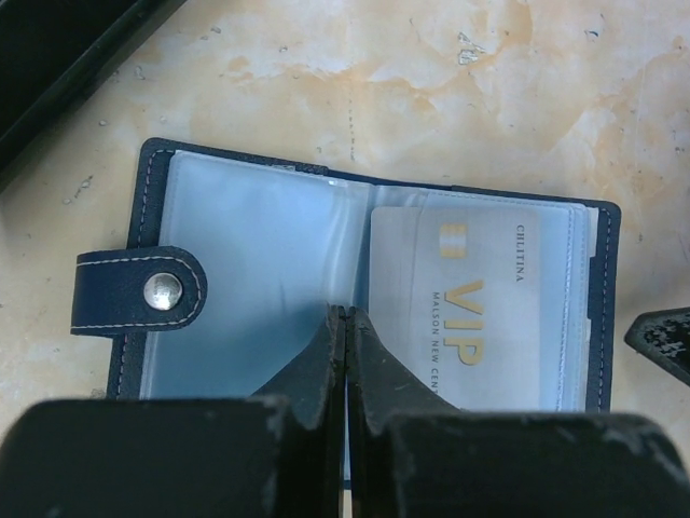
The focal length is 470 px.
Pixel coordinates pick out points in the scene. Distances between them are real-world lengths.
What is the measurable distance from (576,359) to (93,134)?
0.175 m

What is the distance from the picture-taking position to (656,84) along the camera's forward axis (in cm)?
19.2

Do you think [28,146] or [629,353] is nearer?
[28,146]

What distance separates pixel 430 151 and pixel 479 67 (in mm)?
39

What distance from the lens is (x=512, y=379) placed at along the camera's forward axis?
154 mm

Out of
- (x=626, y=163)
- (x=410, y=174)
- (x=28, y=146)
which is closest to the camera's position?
(x=28, y=146)

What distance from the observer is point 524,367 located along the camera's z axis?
0.155 meters

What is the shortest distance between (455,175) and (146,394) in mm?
126

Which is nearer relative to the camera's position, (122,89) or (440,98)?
(122,89)

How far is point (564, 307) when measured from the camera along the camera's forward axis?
0.161 metres

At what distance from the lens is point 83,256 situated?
0.397 feet

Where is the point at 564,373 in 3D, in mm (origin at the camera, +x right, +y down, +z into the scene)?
(76, 40, 160)

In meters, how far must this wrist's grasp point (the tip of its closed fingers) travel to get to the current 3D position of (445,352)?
0.035

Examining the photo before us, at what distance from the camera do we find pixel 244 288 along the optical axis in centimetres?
14.7

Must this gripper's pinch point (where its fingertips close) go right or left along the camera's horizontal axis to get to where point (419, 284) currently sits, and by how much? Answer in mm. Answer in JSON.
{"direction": "right", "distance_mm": 24}

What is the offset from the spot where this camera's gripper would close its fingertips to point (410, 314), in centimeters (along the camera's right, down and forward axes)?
(2.1, -0.1, 0.4)

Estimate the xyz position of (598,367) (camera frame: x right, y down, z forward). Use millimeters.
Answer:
(92, 39, 167)

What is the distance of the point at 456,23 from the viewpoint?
171 millimetres

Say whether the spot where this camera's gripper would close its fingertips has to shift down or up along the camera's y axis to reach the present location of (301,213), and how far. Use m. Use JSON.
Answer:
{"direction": "up", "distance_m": 0.034}

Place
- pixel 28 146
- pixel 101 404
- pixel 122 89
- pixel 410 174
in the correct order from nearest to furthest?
1. pixel 101 404
2. pixel 28 146
3. pixel 122 89
4. pixel 410 174

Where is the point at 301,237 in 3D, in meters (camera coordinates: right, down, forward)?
(-0.014, -0.007, 0.152)

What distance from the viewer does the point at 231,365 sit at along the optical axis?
14.6cm

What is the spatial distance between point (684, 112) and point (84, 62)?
0.733ft

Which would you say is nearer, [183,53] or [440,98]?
[183,53]

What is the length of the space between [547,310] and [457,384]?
0.134 ft

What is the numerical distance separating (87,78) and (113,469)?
4.47 inches

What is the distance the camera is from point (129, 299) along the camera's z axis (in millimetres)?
118
